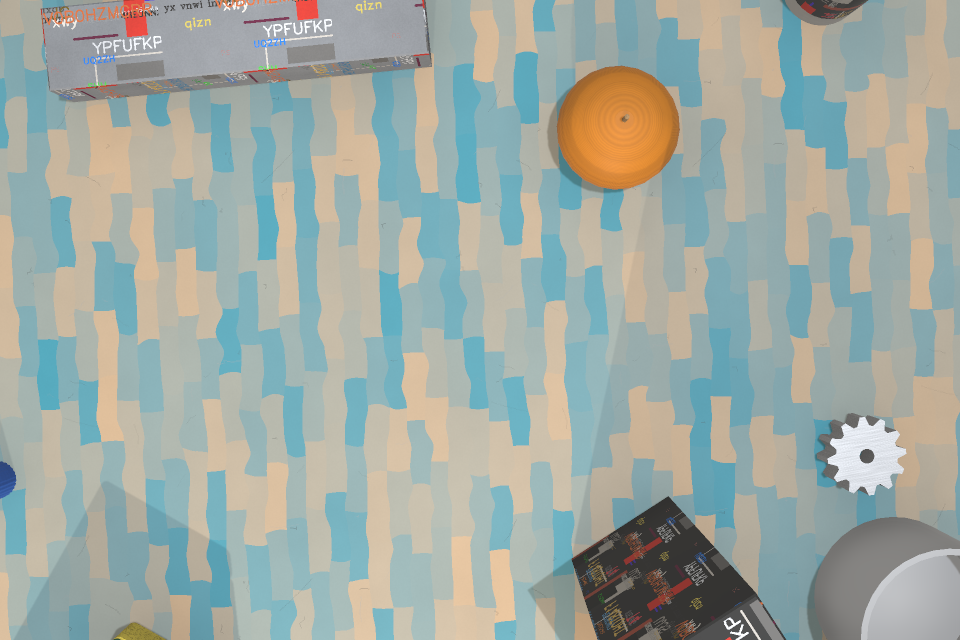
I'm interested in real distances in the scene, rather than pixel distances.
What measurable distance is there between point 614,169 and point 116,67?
0.839ft

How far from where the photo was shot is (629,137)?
22.42 inches

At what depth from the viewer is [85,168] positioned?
2.058 ft

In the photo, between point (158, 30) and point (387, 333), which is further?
point (387, 333)

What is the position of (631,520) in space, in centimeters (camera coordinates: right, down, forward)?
(8.1, 10.8, 62.8)

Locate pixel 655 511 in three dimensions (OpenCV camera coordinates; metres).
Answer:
(0.093, 0.101, 0.616)

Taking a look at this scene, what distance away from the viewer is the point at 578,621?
632 mm

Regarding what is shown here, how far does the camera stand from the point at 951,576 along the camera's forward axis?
2.055ft

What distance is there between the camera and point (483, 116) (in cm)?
62.6

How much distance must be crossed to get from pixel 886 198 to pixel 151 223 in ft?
1.294

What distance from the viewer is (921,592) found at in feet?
2.056

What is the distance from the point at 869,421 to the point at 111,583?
1.363ft

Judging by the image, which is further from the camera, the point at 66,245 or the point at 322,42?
the point at 66,245

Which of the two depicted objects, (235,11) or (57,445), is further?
(57,445)

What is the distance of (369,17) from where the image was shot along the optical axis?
58.8 cm

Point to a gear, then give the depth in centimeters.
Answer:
[870,459], 61.3 centimeters

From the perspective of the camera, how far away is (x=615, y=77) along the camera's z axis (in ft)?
1.888

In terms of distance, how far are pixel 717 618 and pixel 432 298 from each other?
26.0 cm
